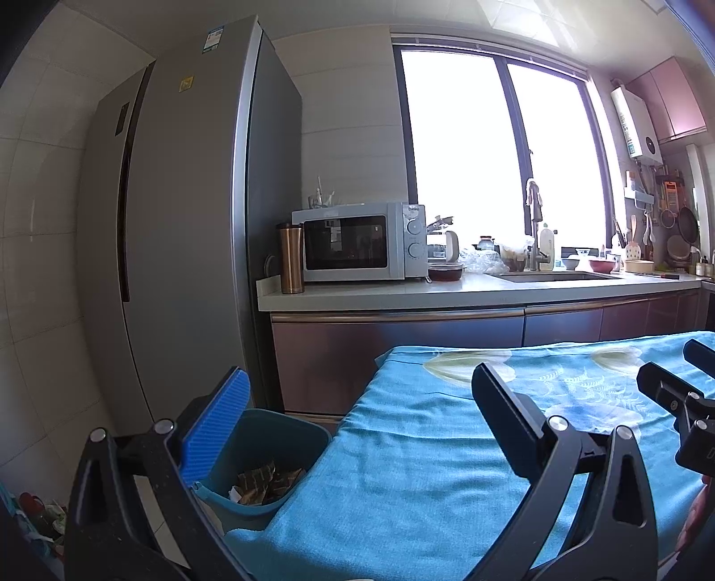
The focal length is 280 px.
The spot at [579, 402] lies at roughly 26.0 cm from the camera.
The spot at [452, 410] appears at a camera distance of 31.0 cm.
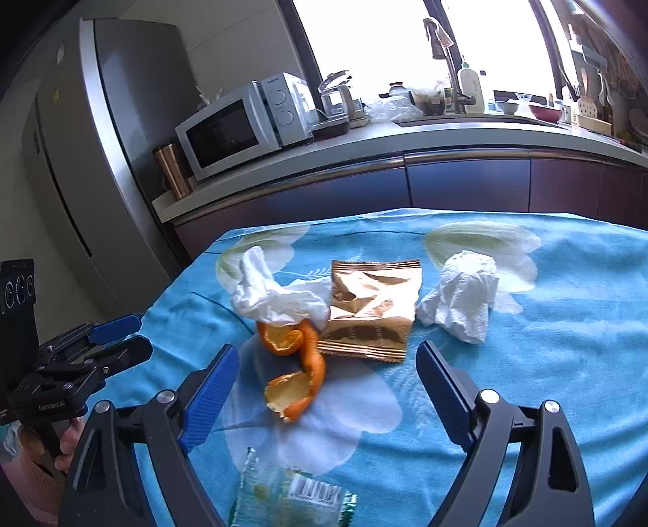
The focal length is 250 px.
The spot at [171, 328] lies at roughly 27.8 cm from the camera.
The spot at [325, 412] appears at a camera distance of 15.4 cm.
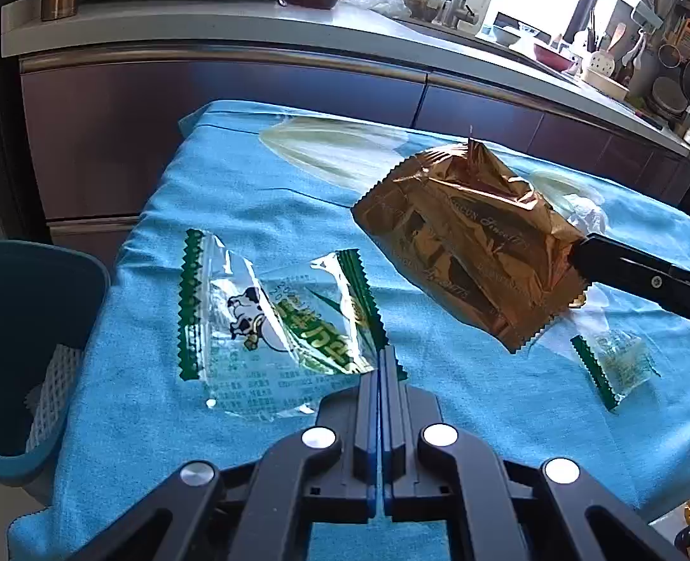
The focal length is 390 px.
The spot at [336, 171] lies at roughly 34.8 cm from the camera.
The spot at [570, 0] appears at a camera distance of 121.0 cm.
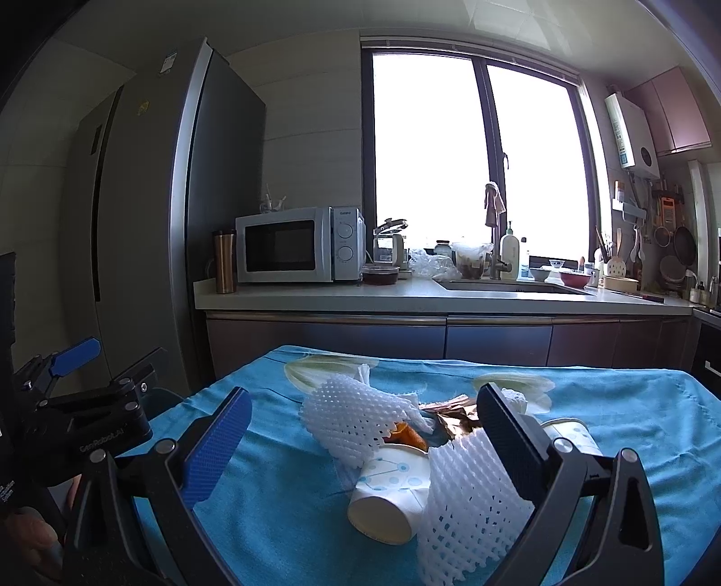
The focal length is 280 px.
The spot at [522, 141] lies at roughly 115.3 cm from the camera.
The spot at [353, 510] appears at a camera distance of 16.3 cm.
